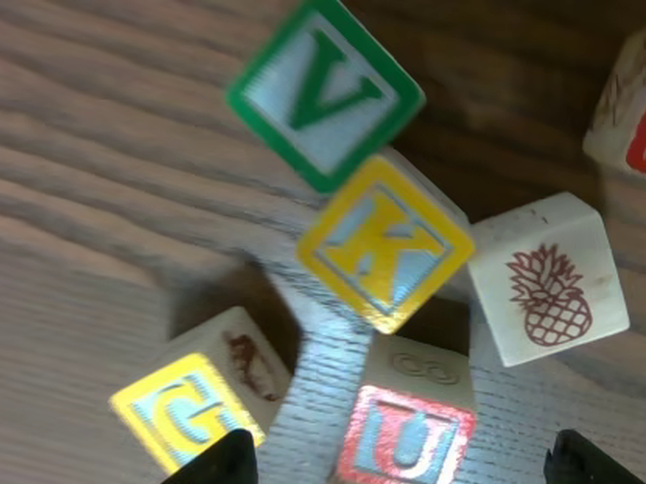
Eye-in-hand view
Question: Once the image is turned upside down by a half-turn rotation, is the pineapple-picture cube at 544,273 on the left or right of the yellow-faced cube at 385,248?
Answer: Left

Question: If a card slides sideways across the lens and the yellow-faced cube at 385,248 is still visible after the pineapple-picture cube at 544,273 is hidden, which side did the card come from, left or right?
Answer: Right

